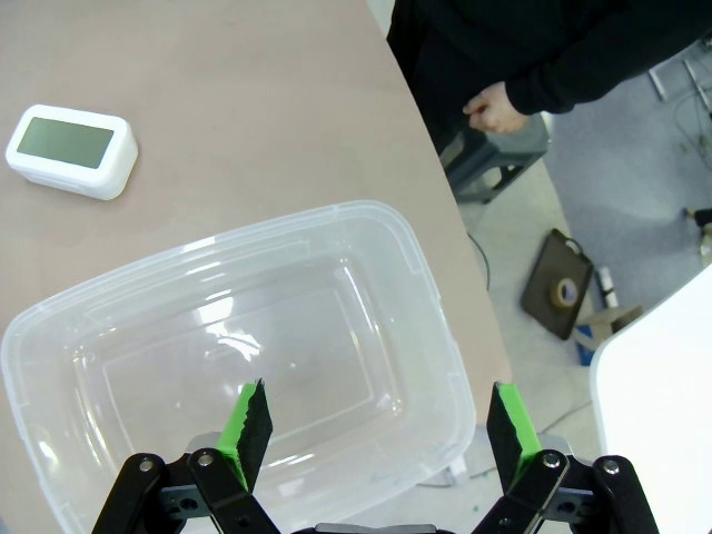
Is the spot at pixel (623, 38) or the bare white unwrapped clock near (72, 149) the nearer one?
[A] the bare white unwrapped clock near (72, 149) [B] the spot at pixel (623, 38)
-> A
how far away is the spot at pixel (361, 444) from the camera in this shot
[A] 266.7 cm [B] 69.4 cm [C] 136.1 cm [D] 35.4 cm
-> D
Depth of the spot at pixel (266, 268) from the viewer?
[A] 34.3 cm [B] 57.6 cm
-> A
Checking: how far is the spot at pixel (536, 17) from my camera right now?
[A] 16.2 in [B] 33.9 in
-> A
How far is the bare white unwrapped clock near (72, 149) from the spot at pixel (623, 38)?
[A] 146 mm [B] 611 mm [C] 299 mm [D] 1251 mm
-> B
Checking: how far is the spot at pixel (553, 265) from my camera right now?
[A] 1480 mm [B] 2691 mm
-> A
